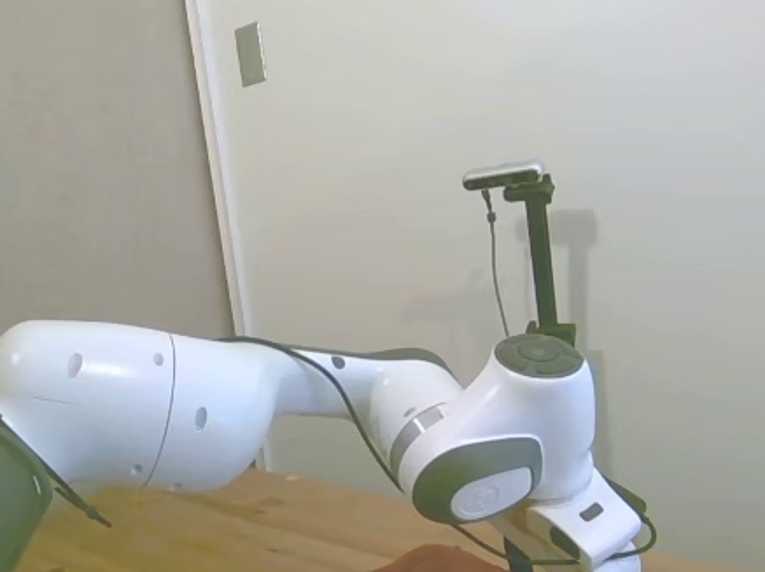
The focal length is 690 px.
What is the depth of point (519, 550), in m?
0.72
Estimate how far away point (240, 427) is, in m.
0.44
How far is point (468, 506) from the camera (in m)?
0.54
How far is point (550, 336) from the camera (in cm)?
56.1
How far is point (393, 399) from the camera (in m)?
0.60
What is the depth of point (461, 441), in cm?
53.1
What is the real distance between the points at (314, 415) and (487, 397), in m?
0.15
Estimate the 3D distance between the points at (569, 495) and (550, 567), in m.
0.11
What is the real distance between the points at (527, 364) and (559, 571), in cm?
23.6
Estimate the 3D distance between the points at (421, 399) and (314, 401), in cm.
9.0
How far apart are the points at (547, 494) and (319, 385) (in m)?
0.21
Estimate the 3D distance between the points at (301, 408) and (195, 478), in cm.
17.0
